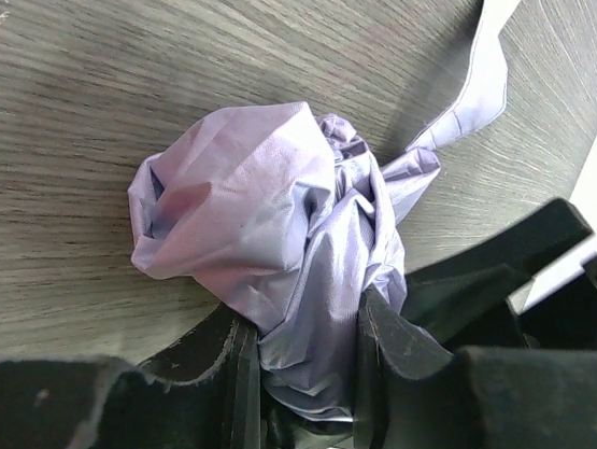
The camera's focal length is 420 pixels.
Which is nearer in depth, the point at (x=59, y=296) or the point at (x=572, y=19)? Answer: The point at (x=59, y=296).
Which is nearer in depth, the point at (x=398, y=47) or the point at (x=436, y=202)? Answer: The point at (x=398, y=47).
Which is nearer in depth, the point at (x=329, y=220) or the point at (x=375, y=145)? Answer: The point at (x=329, y=220).
